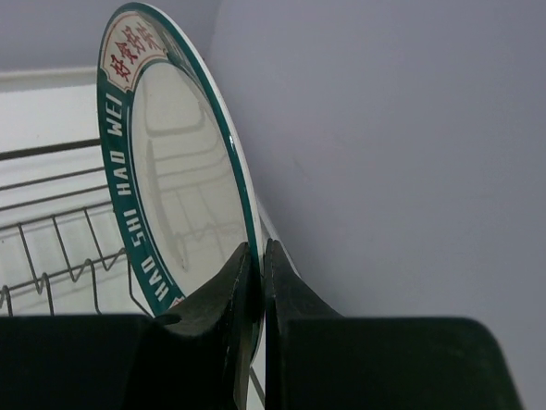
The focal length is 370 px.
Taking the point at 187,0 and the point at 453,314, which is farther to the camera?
the point at 187,0

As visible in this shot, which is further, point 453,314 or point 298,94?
point 298,94

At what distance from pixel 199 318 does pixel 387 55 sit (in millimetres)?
300

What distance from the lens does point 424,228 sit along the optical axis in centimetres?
32.8

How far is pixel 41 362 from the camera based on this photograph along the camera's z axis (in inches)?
1.24

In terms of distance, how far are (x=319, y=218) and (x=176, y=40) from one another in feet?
1.07

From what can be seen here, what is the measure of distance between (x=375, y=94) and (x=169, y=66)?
0.20 meters

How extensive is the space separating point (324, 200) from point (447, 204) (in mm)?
153

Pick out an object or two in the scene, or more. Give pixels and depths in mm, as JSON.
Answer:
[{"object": "white blue-rimmed plate", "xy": [175, 180], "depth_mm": 236}]

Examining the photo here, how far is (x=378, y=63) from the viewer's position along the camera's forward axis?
0.32 metres

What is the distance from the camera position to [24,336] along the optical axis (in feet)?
0.11

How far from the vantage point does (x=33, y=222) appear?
0.38 m

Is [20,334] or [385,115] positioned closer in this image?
[20,334]

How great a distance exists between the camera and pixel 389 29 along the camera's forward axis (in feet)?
0.98

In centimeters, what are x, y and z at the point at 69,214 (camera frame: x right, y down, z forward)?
(-22.1, 1.0, 39.6)

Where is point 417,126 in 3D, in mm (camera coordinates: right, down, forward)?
(122, -66, 304)

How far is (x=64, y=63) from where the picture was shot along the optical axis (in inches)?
18.70

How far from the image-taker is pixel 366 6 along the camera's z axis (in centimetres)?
31.1
